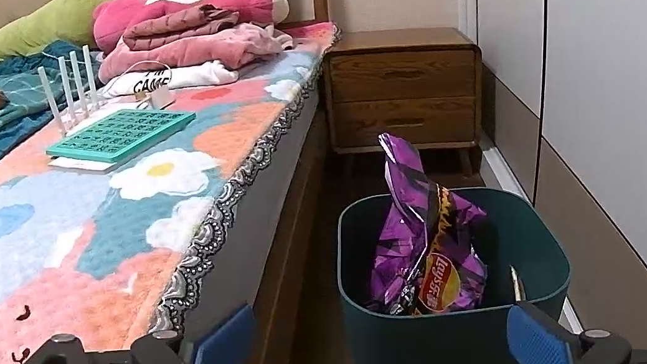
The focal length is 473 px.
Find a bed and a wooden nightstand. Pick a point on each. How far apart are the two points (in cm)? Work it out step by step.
Bed: at (74, 230), depth ≈ 47.7 cm
Wooden nightstand: at (404, 91), depth ≈ 144.4 cm
Gap in the image plane ≈ 57.0 cm
Depth gap = 144.4 − 47.7 = 96.7 cm
Straight-line distance = √(gap in the image plane² + depth gap²) = √(57.0² + 96.7²) = 112.2 cm
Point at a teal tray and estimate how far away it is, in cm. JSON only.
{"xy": [121, 132], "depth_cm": 73.7}
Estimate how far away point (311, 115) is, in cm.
130.7
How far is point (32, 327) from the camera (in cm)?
32.8
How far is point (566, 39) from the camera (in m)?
0.789
